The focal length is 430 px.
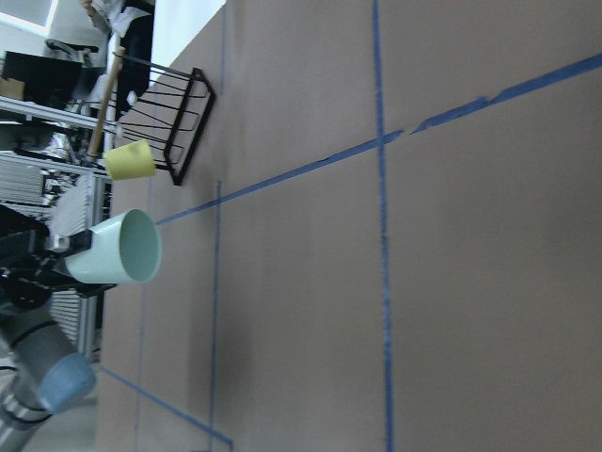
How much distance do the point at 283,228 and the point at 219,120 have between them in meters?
0.320

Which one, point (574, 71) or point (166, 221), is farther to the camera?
point (166, 221)

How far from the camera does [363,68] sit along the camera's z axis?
0.517 metres

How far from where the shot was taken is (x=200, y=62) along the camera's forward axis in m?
0.931

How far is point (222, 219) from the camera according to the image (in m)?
0.778

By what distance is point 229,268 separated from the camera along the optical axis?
0.737m

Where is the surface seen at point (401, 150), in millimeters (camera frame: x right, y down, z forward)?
(104, -78, 456)

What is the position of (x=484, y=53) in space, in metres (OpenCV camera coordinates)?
(0.163, -0.153, 0.389)

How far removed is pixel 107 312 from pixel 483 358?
1.244m

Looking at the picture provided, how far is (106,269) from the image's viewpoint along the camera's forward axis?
52.5 centimetres

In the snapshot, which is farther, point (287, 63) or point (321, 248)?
point (287, 63)

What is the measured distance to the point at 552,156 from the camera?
0.333m

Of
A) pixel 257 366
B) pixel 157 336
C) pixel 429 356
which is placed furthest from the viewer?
pixel 157 336

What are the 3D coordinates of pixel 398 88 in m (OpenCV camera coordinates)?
(0.104, -0.147, 0.469)

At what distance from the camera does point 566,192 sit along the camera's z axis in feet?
1.056

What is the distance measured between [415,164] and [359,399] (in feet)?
0.841

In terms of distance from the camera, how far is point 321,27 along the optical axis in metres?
0.594

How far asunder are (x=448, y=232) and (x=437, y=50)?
7.19 inches

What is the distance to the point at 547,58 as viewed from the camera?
343mm

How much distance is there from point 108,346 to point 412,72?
1215 mm

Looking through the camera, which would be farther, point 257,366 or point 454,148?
point 257,366

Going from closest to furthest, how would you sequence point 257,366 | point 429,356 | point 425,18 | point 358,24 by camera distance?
point 429,356
point 425,18
point 358,24
point 257,366

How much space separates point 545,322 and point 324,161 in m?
0.320
